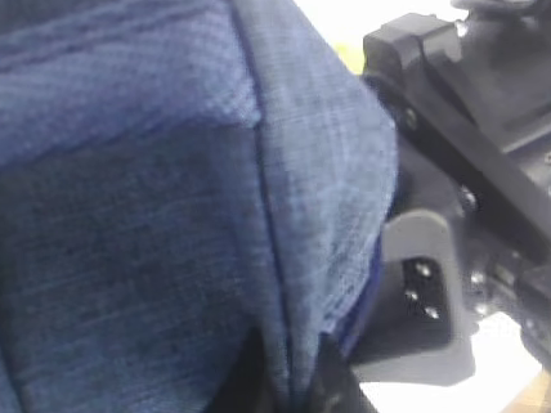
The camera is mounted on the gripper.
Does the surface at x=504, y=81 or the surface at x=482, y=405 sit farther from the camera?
The surface at x=482, y=405.

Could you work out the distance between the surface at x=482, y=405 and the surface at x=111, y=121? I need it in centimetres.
36.8 centimeters.

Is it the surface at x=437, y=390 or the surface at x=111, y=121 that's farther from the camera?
The surface at x=437, y=390.

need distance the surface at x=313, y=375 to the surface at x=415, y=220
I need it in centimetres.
6.1 centimeters.

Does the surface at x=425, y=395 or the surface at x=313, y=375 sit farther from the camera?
The surface at x=425, y=395.

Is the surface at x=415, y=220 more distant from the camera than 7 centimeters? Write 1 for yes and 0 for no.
1

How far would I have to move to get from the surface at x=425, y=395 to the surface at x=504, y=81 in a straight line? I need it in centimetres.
24.0 centimeters.

